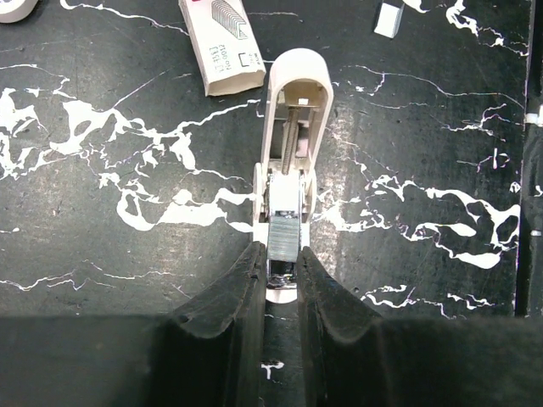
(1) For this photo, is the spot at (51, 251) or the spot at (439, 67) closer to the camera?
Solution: the spot at (51, 251)
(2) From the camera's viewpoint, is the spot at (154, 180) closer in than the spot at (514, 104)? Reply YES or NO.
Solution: YES
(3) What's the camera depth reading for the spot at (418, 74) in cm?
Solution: 20.7 cm
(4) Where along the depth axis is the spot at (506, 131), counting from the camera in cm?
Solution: 20.9 cm
